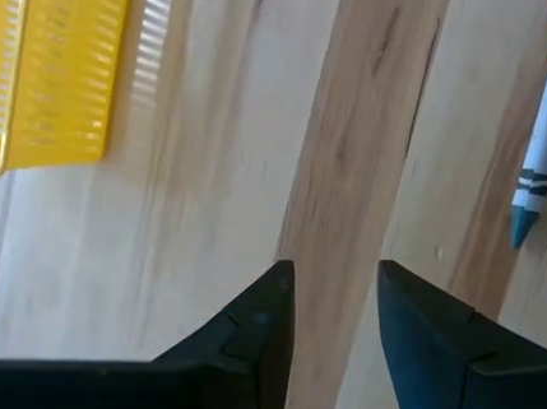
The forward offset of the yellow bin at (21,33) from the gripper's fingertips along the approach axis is 0.096 m.
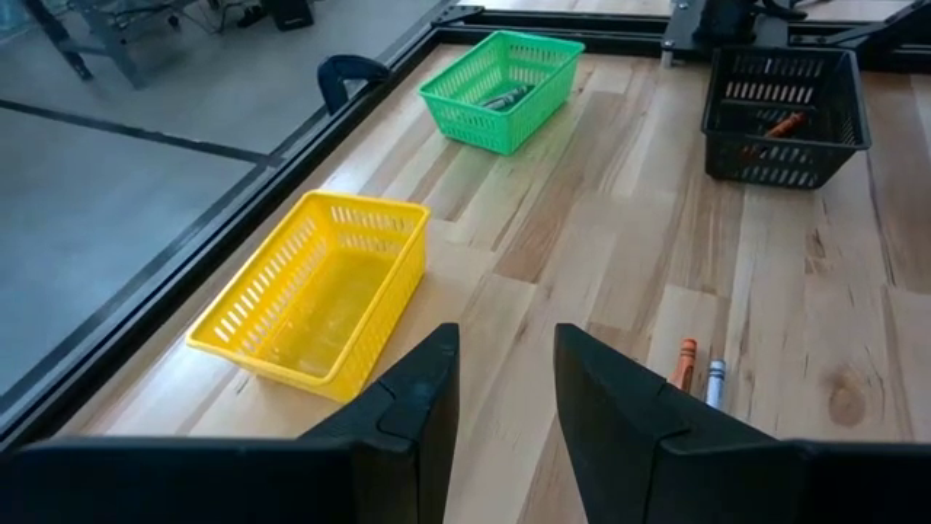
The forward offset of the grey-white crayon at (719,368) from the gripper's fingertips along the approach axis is 0.152 m.
